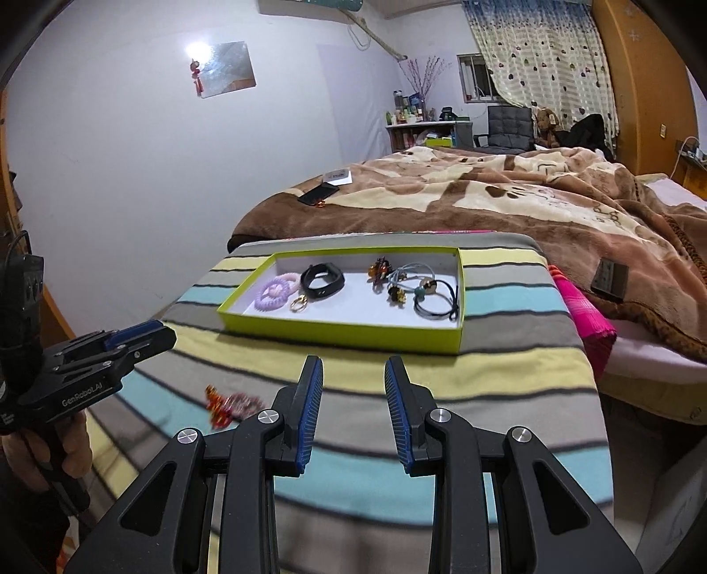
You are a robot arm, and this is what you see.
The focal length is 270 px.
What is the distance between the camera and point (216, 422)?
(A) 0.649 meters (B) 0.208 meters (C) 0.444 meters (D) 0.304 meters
B
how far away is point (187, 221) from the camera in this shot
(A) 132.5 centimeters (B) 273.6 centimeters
A
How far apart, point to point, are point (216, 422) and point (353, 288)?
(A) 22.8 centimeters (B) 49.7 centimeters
A
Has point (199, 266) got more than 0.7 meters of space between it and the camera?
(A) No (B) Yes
B
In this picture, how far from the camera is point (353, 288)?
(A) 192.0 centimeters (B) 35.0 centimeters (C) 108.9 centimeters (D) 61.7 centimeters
B
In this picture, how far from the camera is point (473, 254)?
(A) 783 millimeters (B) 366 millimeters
B
